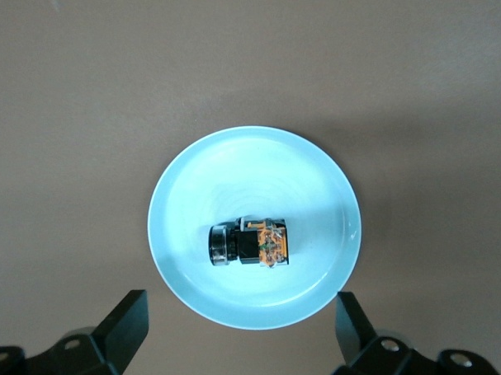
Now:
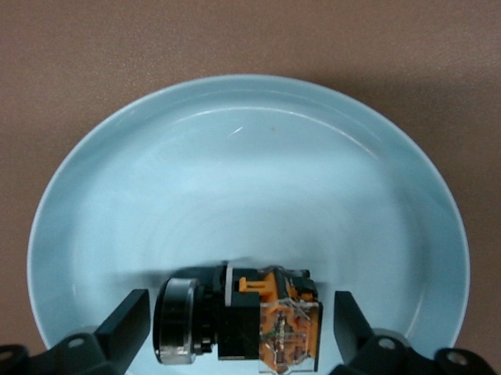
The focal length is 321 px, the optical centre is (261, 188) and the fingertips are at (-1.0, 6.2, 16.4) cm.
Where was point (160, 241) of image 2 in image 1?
[207, 209]
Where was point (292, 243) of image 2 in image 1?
[274, 205]
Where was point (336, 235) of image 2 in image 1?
[296, 200]
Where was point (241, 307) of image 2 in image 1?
[248, 231]
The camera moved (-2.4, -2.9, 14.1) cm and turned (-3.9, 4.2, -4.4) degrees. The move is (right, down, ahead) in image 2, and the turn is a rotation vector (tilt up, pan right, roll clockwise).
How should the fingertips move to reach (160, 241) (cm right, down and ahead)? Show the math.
In image 1: (207, 209)
Lens distortion: small
Without the rotation = (207, 209) rotated by (3.9, -4.2, 4.4) degrees = (182, 182)
Disparity in y = 182 - 241 = -59 px
Pixels from centre = 182 - 188 = -6 px
Depth = (focal length * move down - pixels from centre * move ahead) / disparity = (321 * (-2.9) - (-6) * 14.1) / (-59) = (-930.9 - (-84.6)) / (-59) = -846.3 / (-59) = 14.3 cm
Right of the camera = (x - centre x) * depth / focal length = (160 - 261) * 14.3 / 321 = -4.5 cm
Down from the camera = (y - centre y) * depth / focal length = (241 - 188) * 14.3 / 321 = 2.4 cm
Offset = (right, down, depth) - fingertips = (-4.5, 2.4, 14.3) - (-1.0, 6.2, 16.4) = (-3.5, -3.8, -2.1) cm
Between the fingers? no
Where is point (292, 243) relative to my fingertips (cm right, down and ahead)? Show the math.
In image 1: (274, 205)
Lens distortion: small
Without the rotation = (274, 205) rotated by (3.9, -4.2, 4.4) degrees = (250, 183)
Disparity in y = 183 - 243 = -60 px
Pixels from centre = 183 - 188 = -5 px
Depth = (focal length * move down - pixels from centre * move ahead) / disparity = (321 * (-2.9) - (-5) * 14.1) / (-60) = (-930.9 - (-70.5)) / (-60) = -860.4 / (-60) = 14.3 cm
Right of the camera = (x - centre x) * depth / focal length = (292 - 261) * 14.3 / 321 = 1.4 cm
Down from the camera = (y - centre y) * depth / focal length = (243 - 188) * 14.3 / 321 = 2.5 cm
Offset = (right, down, depth) - fingertips = (1.4, 2.5, 14.3) - (-1.0, 6.2, 16.4) = (2.4, -3.7, -2.1) cm
Between the fingers? no
